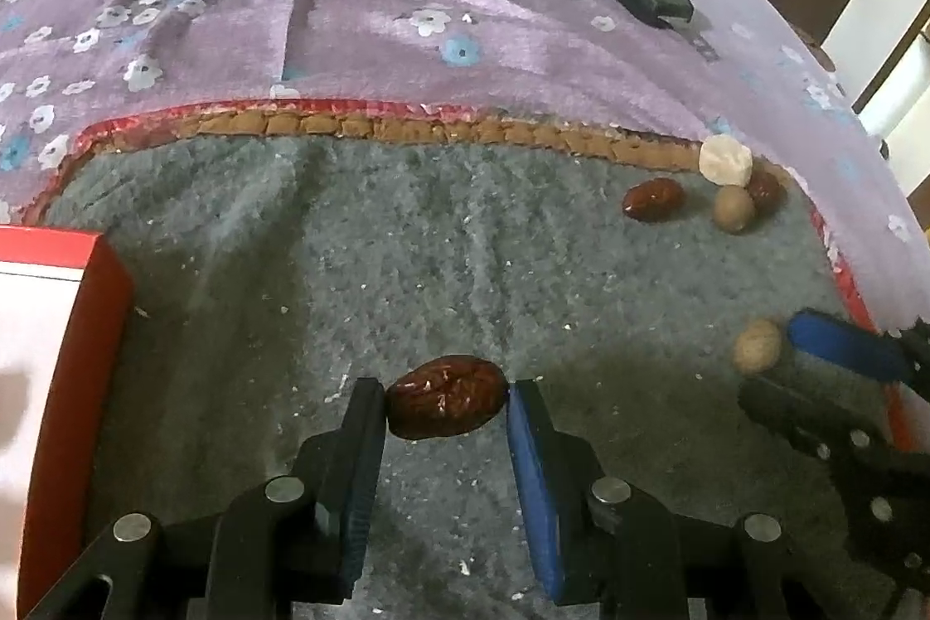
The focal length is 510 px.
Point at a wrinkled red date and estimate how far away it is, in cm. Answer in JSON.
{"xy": [447, 409], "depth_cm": 11.7}
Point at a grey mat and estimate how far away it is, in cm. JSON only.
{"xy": [368, 248], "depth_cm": 18.2}
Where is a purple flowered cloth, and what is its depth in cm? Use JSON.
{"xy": [368, 16], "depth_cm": 26.6}
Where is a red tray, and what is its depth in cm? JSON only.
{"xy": [113, 281], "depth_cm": 14.0}
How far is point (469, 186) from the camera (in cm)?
20.3
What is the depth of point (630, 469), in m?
0.155
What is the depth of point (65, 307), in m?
0.145
